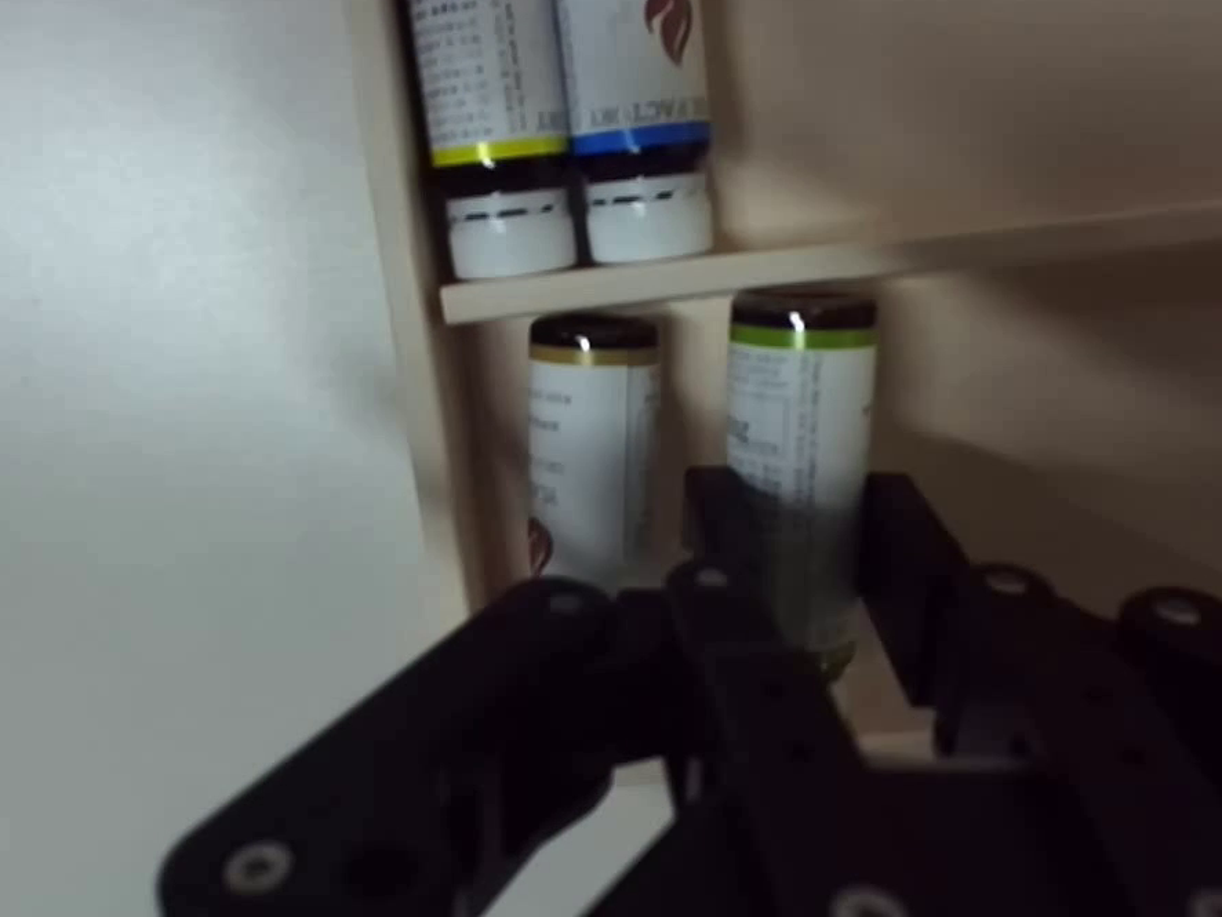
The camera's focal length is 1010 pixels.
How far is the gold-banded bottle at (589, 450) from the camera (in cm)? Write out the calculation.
Real size: about 2.3 cm
Edge pixels: (528, 450), (657, 452)
Size in pixels = sqrt((657 - 528)^2 + (452 - 450)^2) = 129 px
Depth = focal length * real size / size in pixels = 1010 * 2.3 / 129 = 18.0 cm
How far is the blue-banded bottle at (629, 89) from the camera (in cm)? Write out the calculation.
Real size: about 2.4 cm
Edge pixels: (565, 96), (706, 81)
Size in pixels = sqrt((706 - 565)^2 + (96 - 81)^2) = 142 px
Depth = focal length * real size / size in pixels = 1010 * 2.4 / 142 = 17.1 cm
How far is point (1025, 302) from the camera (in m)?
0.196
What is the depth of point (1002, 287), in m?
0.195
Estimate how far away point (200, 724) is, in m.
0.212
